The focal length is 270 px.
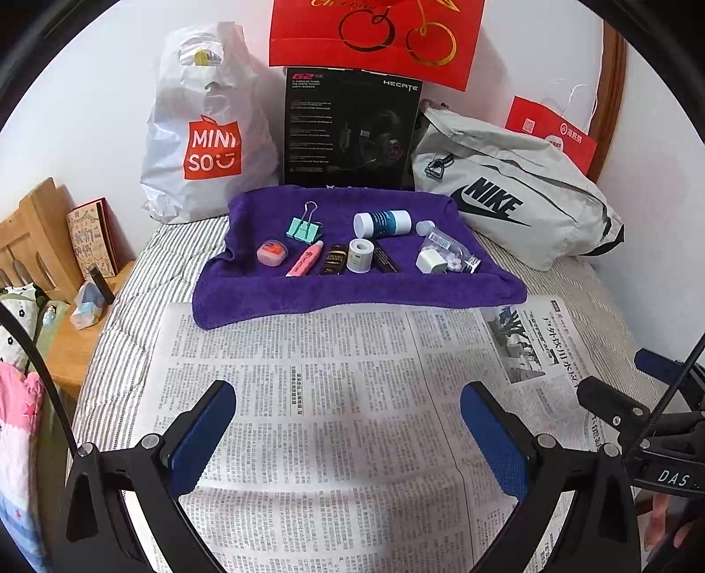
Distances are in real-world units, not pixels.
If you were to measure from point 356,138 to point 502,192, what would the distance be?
0.817 feet

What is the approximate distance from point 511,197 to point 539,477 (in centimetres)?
42.3

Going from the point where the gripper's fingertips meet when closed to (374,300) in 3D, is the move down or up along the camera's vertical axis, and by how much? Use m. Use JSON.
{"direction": "up", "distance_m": 0.041}

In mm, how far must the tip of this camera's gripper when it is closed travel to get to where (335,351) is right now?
122

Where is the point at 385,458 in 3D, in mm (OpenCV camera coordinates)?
(29, 119, 186)

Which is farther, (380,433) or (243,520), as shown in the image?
(380,433)

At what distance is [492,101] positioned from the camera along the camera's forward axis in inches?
15.12

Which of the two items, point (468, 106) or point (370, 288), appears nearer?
point (370, 288)

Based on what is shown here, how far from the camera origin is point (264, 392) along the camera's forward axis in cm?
21.6

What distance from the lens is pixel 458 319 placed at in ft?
0.95

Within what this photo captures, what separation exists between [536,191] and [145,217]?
81.1cm

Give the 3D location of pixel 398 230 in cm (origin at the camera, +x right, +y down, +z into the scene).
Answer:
(6.9, -10.5, 36.1)

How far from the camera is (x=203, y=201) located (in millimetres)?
347

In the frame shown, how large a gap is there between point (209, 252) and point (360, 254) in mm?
207

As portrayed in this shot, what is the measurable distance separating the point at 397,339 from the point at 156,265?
1.104ft

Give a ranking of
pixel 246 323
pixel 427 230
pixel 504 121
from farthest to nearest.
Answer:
pixel 504 121
pixel 427 230
pixel 246 323

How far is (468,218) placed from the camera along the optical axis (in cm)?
41.3

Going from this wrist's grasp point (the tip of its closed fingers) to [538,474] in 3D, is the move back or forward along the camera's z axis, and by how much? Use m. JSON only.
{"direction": "back", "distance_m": 0.082}

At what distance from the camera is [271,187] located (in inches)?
15.21

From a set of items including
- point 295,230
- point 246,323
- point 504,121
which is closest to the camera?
point 246,323

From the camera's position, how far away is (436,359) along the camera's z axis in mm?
255

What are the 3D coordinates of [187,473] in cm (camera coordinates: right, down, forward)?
(-4.9, 5.1, 6.0)

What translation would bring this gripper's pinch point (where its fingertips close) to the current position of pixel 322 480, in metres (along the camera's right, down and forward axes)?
(-0.019, 0.094, 0.039)

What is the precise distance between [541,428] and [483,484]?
0.09m

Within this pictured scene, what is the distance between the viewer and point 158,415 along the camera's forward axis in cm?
18.2

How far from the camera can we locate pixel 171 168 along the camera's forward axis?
29.5 centimetres

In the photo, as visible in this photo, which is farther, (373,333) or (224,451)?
(373,333)
